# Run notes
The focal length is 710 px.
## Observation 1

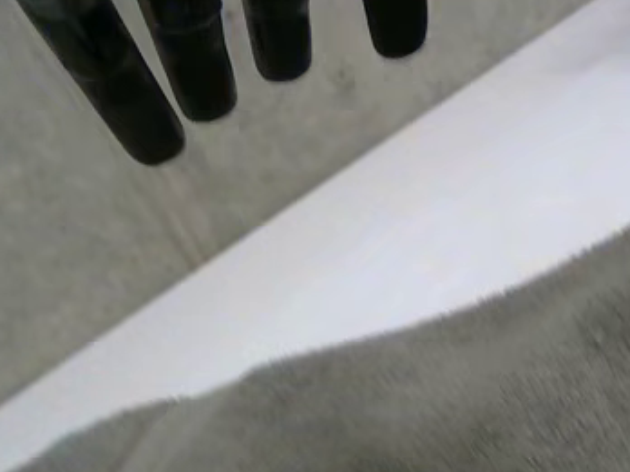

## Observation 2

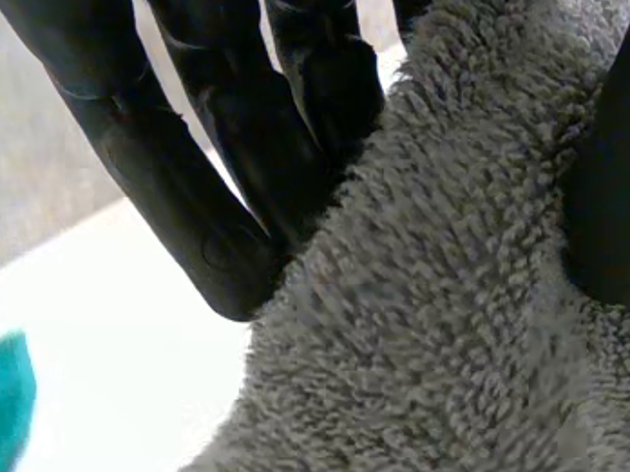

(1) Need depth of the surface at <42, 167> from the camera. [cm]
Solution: 62.6 centimeters
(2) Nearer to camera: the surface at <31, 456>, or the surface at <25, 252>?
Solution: the surface at <31, 456>
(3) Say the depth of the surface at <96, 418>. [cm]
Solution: 35.6 centimeters
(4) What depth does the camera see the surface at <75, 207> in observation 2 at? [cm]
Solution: 64.4 centimeters
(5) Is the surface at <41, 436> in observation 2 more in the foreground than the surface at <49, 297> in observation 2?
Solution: yes
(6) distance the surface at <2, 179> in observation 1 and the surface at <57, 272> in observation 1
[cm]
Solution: 7.8 centimeters
